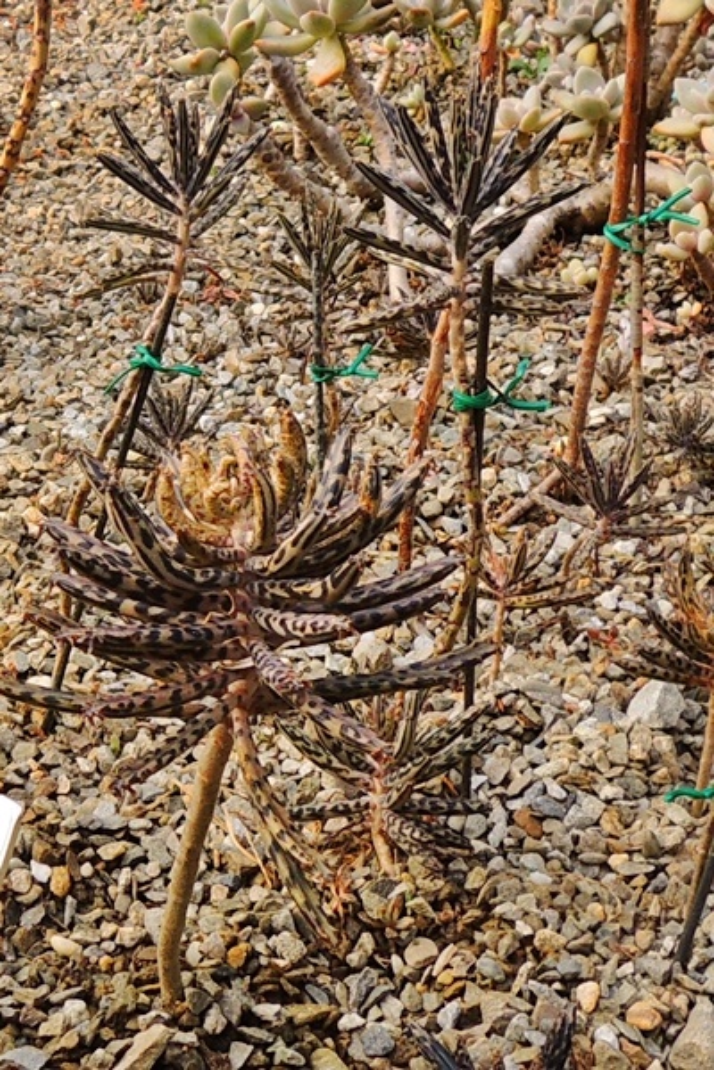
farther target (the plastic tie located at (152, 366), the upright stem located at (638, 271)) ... upright stem
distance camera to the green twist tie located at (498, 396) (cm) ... 109.9
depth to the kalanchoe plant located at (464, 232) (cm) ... 102.6
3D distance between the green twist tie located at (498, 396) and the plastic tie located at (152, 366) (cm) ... 20.2
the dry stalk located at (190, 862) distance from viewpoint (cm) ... 99.4
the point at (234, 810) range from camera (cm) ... 121.1
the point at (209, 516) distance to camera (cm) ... 89.9
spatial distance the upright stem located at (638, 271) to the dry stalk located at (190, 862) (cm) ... 58.9
